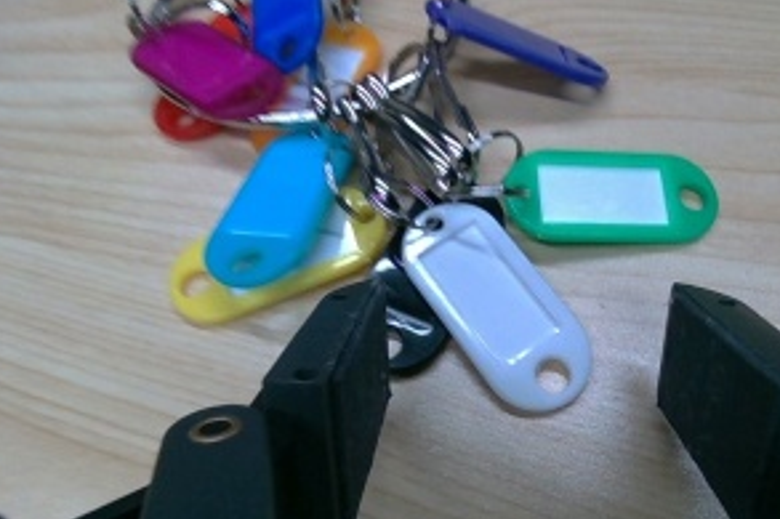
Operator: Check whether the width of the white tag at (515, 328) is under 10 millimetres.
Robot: Nope.
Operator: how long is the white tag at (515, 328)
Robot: 48 millimetres.
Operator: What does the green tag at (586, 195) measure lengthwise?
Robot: 48 millimetres.
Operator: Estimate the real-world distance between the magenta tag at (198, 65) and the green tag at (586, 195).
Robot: 98 millimetres.
